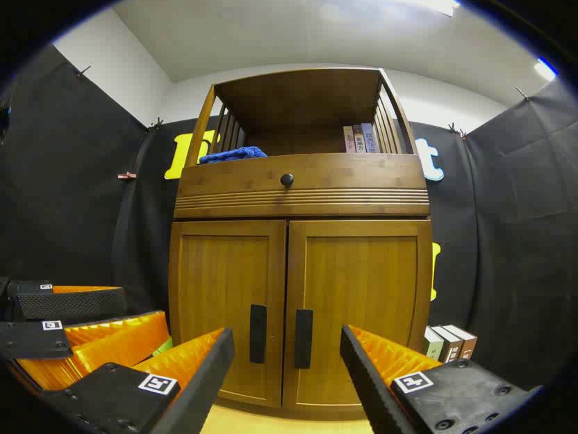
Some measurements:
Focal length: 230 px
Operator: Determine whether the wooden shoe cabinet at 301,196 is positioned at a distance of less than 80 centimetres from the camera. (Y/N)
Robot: Y
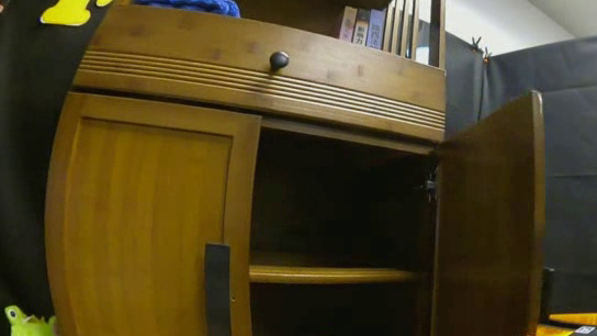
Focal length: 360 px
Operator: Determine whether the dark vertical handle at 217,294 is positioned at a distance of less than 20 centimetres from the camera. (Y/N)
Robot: N
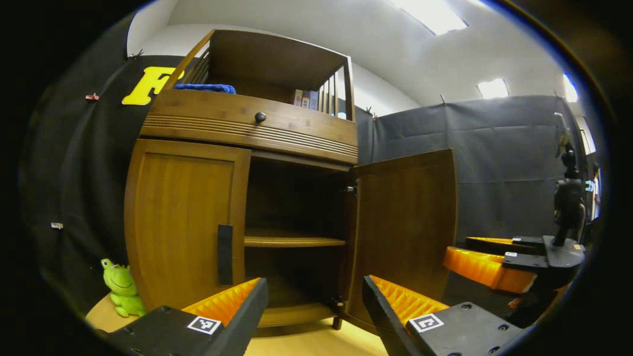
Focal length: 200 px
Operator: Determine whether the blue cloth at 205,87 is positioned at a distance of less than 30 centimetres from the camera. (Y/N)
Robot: N
